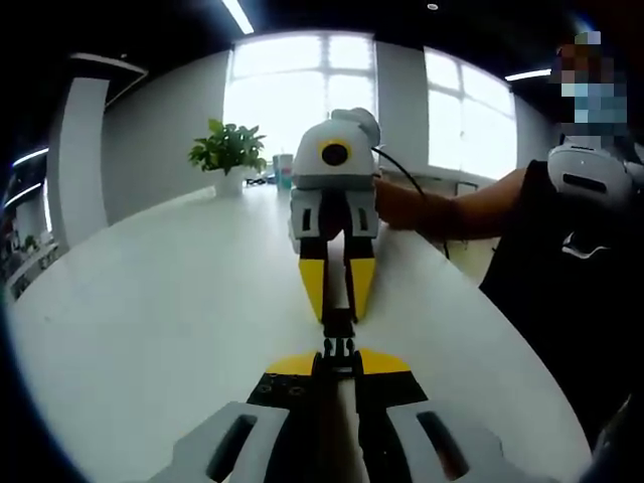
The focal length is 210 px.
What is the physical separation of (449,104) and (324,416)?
297.7 cm

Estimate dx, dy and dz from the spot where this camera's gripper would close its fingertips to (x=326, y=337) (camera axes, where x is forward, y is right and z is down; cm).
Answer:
(2.1, -0.2, 0.9)

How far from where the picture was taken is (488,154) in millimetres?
2088

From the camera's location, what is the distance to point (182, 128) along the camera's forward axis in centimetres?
170.1

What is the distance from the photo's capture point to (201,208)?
0.620m

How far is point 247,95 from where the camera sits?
5.793ft

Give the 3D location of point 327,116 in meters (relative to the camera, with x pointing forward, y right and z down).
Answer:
(1.962, -0.051, -1.500)

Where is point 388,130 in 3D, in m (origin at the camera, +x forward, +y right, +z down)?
(1.988, 0.618, -1.359)

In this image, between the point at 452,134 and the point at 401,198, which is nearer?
the point at 401,198

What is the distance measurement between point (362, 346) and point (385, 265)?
13.2 cm

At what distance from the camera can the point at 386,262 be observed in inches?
10.23

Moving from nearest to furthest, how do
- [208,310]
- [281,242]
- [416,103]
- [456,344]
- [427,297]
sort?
[456,344] → [208,310] → [427,297] → [281,242] → [416,103]

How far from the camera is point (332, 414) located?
3.64 inches

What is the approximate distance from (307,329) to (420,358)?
8.6 cm

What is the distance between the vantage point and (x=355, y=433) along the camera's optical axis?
0.081 metres

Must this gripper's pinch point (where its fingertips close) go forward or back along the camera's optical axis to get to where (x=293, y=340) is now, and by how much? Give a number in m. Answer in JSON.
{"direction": "forward", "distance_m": 0.021}

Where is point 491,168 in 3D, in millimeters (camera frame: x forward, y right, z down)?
(2167, 2206, -1195)

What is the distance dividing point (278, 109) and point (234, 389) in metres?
2.502

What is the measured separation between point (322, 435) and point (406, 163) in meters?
2.486

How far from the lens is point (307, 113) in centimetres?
193.2

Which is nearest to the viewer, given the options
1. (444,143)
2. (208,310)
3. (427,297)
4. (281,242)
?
(208,310)

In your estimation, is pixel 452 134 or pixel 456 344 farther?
pixel 452 134

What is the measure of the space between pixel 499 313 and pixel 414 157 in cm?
240.1

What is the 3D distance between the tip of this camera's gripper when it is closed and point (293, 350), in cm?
3.2

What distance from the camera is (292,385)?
0.237 ft

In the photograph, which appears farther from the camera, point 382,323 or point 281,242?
point 281,242

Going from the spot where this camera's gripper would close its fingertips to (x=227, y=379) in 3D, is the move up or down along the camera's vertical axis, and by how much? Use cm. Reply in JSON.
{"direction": "down", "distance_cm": 2.9}
